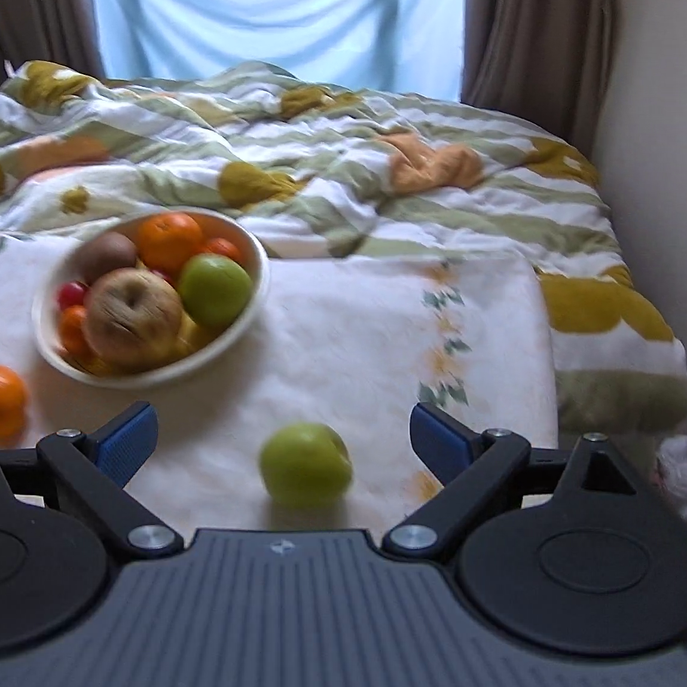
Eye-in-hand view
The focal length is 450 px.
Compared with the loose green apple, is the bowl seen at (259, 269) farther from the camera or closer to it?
farther
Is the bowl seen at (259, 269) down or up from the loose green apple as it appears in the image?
up
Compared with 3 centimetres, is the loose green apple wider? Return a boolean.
true
